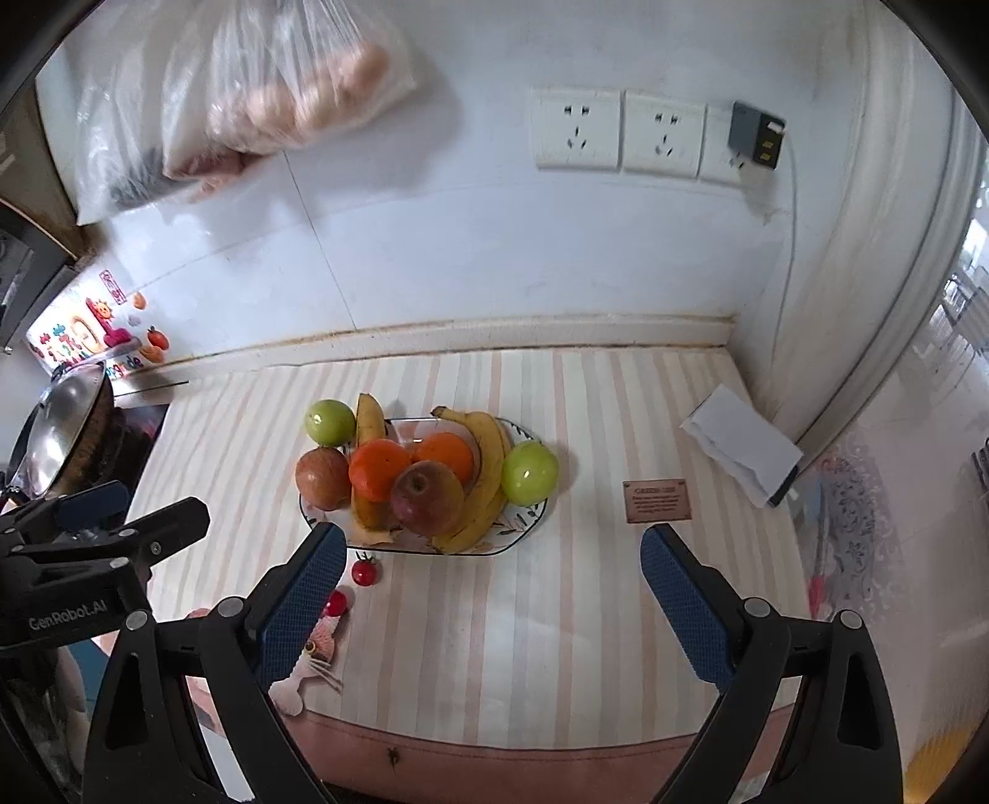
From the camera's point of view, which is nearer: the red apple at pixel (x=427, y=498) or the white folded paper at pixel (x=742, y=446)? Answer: Going with the red apple.
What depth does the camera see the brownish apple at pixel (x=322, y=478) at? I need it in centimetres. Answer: Maybe 36.0 centimetres.
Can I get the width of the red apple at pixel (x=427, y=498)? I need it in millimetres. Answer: 68 millimetres, roughly.
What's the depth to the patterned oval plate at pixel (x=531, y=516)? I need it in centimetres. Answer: That's 36.2 centimetres.
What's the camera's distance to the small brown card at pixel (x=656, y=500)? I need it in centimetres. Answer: That's 37.9 centimetres.
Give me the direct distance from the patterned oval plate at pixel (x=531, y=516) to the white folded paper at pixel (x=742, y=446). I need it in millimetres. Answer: Best guess: 264 millimetres.
